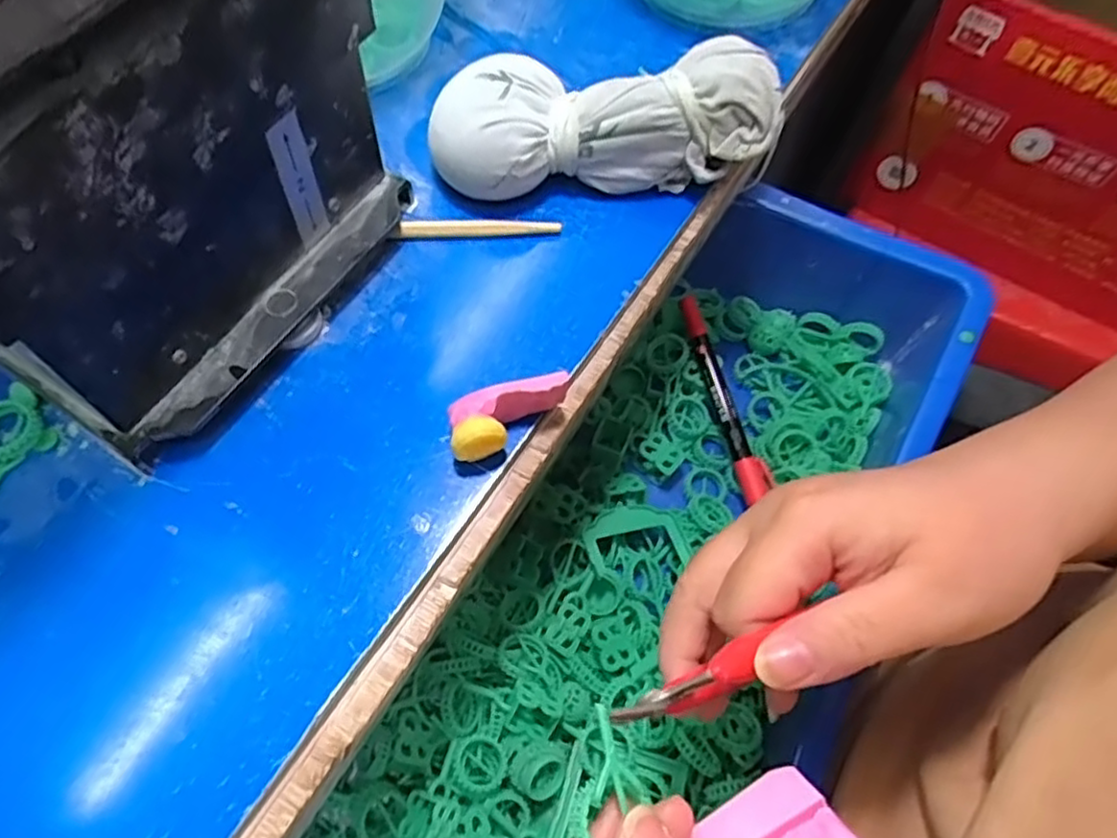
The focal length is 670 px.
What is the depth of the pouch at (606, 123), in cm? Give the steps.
Endpoints: (427, 136), (780, 107)
Actual span ~ 14.5 cm
Span in the image = sqrt((780 - 427)**2 + (136 - 107)**2) = 354 px
Distance from the camera = focal length * actual span / span in the image = 670 * 14.5 / 354 = 27.4 cm
